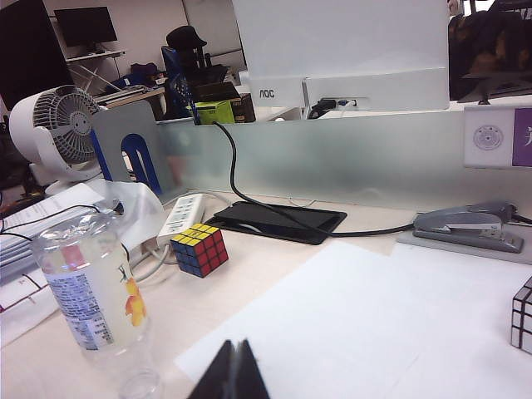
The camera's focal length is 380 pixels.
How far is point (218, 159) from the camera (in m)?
0.865
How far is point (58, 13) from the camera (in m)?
3.468
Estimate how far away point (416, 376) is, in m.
0.357
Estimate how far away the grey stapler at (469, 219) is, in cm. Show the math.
Actual size ≈ 5.3 cm
Endpoints: (466, 244), (472, 205)
Apparent size = sqrt((472 - 466)^2 + (244 - 205)^2) = 39 px
Depth = focal length * actual size / apparent size = 380 * 5.3 / 39 = 51.6 cm
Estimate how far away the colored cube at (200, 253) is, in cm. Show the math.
Actual size ≈ 8.1 cm
Endpoints: (192, 226), (207, 274)
Apparent size = sqrt((207 - 192)^2 + (274 - 226)^2) = 50 px
Depth = focal length * actual size / apparent size = 380 * 8.1 / 50 = 61.6 cm
